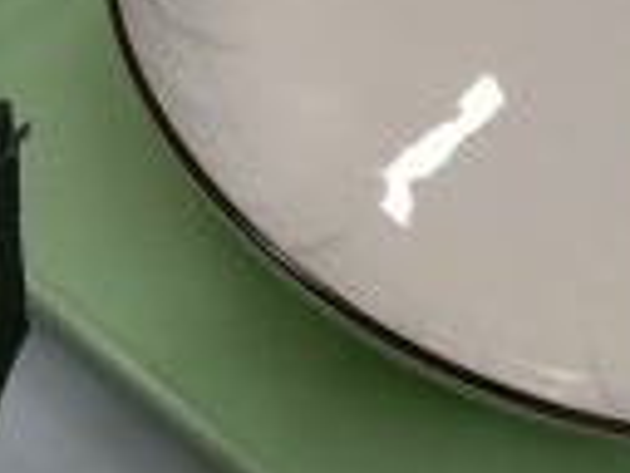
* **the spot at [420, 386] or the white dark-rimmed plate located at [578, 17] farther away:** The white dark-rimmed plate located at [578, 17]
